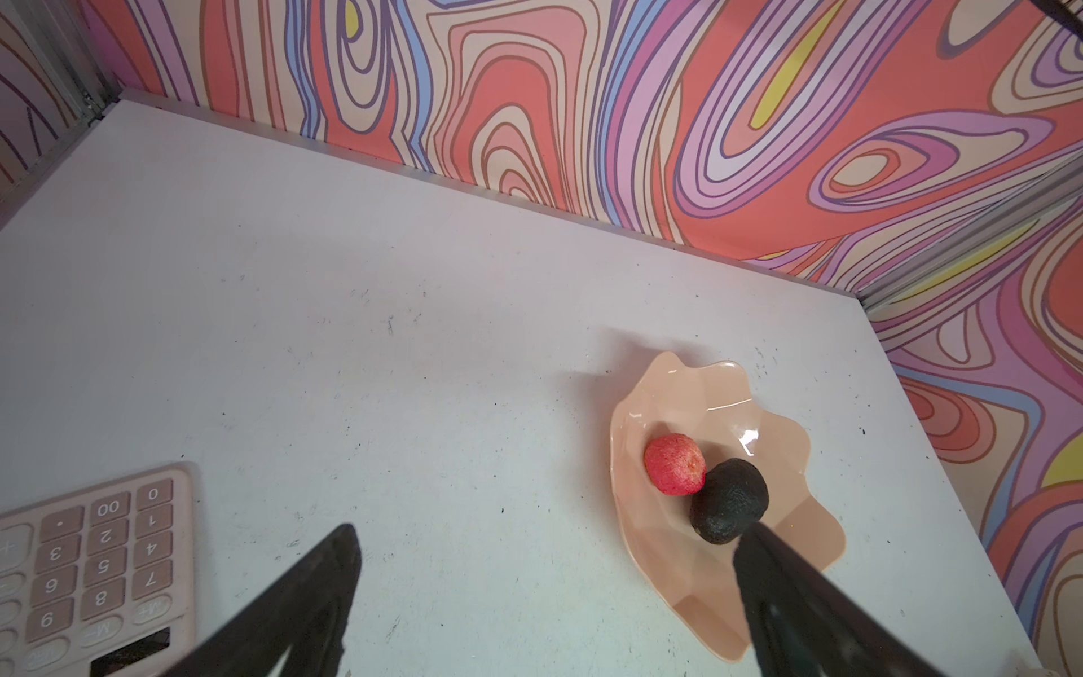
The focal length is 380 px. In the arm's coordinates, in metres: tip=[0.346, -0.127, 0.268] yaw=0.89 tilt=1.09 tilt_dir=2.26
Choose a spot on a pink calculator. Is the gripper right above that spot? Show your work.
Pink calculator: pixel (96, 548)
Going straight down, the gripper lands at: (427, 586)
Offset right in the picture ≈ -0.202 m
Offset up in the picture ≈ 0.019 m
Picture right, in the arm's axes = (cos(yaw), sin(yaw)) = (cos(0.89), sin(0.89)) = (0.629, 0.777)
Picture up, in the arm's axes = (-sin(yaw), cos(yaw)) = (-0.777, 0.629)
Move = offset right · picture right + offset up · picture up = -0.202 · (0.629, 0.777) + 0.019 · (-0.777, 0.629) = (-0.142, -0.145) m
Goal = tip + move = (0.346, -0.127) + (-0.142, -0.145) = (0.204, -0.272) m
Distance to move = √((-0.142)² + (-0.145)²) = 0.203 m
Lined up (within 0.02 m)? 0.203 ≥ 0.02, so no
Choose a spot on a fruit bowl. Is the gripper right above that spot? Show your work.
Fruit bowl: pixel (690, 400)
Going straight down, the gripper lands at: (427, 586)
Offset right in the picture ≈ 0.256 m
Offset up in the picture ≈ 0.164 m
Picture right, in the arm's axes = (cos(yaw), sin(yaw)) = (cos(0.89), sin(0.89)) = (0.629, 0.777)
Picture up, in the arm's axes = (-sin(yaw), cos(yaw)) = (-0.777, 0.629)
Move = offset right · picture right + offset up · picture up = 0.256 · (0.629, 0.777) + 0.164 · (-0.777, 0.629) = (0.034, 0.302) m
Goal = tip + move = (0.346, -0.127) + (0.034, 0.302) = (0.380, 0.175) m
Distance to move = √(0.034² + 0.302²) = 0.304 m
Lined up (within 0.02 m)? 0.304 ≥ 0.02, so no
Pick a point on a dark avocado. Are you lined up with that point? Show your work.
Dark avocado: pixel (731, 499)
Going straight down, the gripper lands at: (427, 586)
Offset right in the picture ≈ 0.258 m
Offset up in the picture ≈ 0.061 m
Picture right, in the arm's axes = (cos(yaw), sin(yaw)) = (cos(0.89), sin(0.89)) = (0.629, 0.777)
Picture up, in the arm's axes = (-sin(yaw), cos(yaw)) = (-0.777, 0.629)
Move = offset right · picture right + offset up · picture up = 0.258 · (0.629, 0.777) + 0.061 · (-0.777, 0.629) = (0.115, 0.239) m
Goal = tip + move = (0.346, -0.127) + (0.115, 0.239) = (0.461, 0.112) m
Distance to move = √(0.115² + 0.239²) = 0.265 m
Lined up (within 0.02 m)? 0.265 ≥ 0.02, so no
